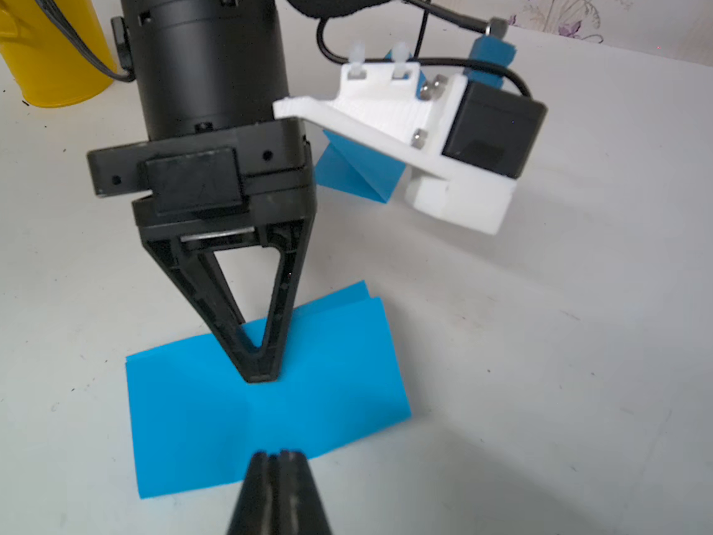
* **the spot at x=79, y=480 vs the spot at x=535, y=28 nearer:** The spot at x=79, y=480.
* **distance camera to the spot at x=454, y=210:** 163 millimeters.
* **direct distance the spot at x=6, y=484–the spot at x=81, y=472:** 34 millimeters.
* **estimated 3D distance, the spot at x=453, y=424 to the spot at x=535, y=28:** 418 millimeters.
* **range to the spot at x=6, y=484:** 164 millimeters.
* **depth of the spot at x=605, y=503:** 194 millimeters.
* **est. distance the spot at x=605, y=503 to the spot at x=79, y=480:** 216 millimeters.
* **camera range to the spot at x=453, y=424:** 204 millimeters.
